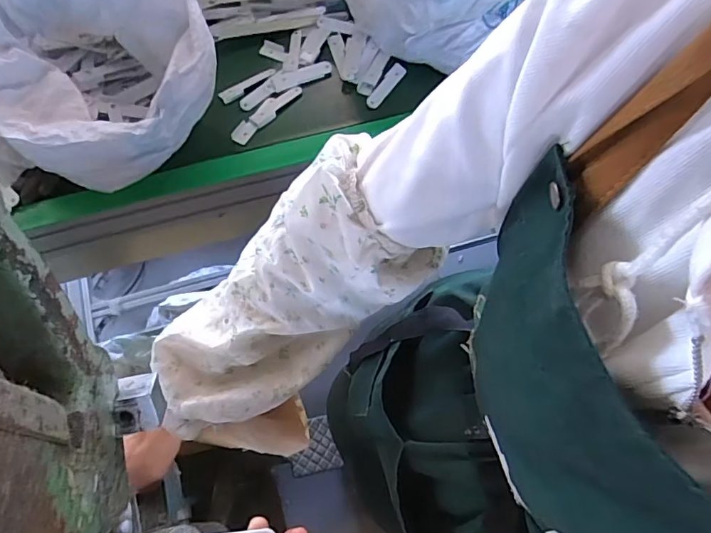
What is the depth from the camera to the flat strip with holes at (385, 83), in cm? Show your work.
Edges: (402, 65), (367, 107)
Actual size parallel to the image plane: about 8.5 cm
Apparent size = sqrt((402 - 367)^2 + (107 - 65)^2) = 55 px
Focal length: about 490 px
Distance = focal length * actual size / apparent size = 490 * 8.5 / 55 = 75.7 cm
